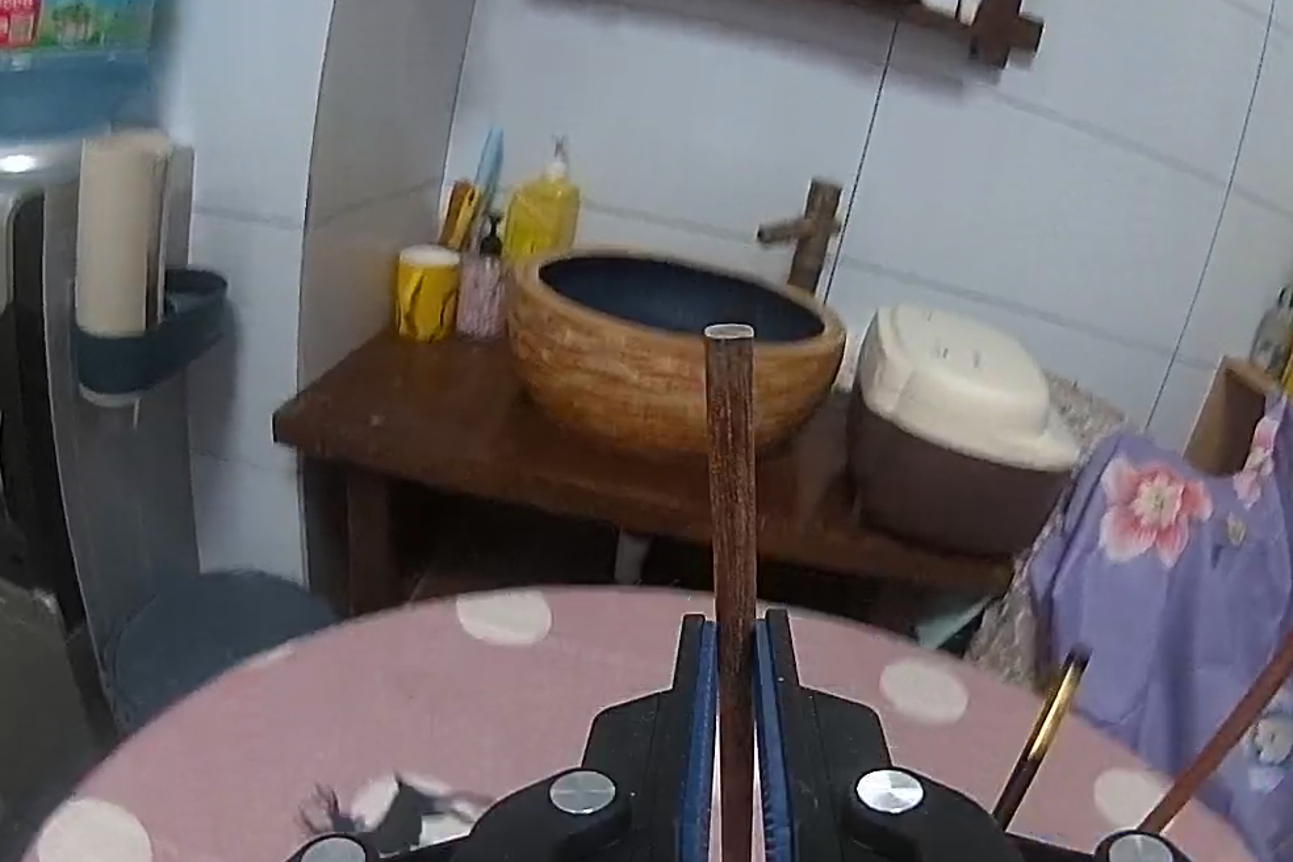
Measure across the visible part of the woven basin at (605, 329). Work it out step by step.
True size ≈ 34.1 cm
Edge pixels: (508, 323), (826, 393)
Apparent size = sqrt((826 - 508)^2 + (393 - 323)^2) = 326 px
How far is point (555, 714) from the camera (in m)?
0.480
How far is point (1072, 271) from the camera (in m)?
1.140
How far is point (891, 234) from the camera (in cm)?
112.5
